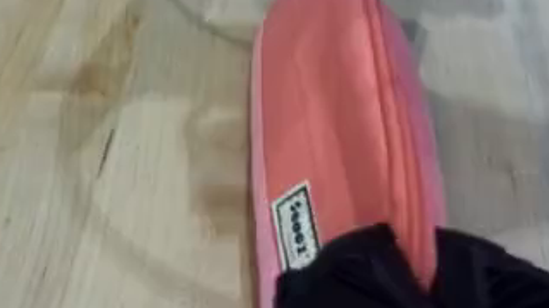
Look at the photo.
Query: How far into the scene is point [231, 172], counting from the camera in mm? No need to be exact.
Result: 310 millimetres.
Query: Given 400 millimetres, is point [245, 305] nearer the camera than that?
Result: Yes.
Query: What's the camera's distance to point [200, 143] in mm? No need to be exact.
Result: 319 millimetres.
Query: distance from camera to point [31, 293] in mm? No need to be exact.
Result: 258 millimetres.
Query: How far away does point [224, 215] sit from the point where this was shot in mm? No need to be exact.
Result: 294 millimetres.
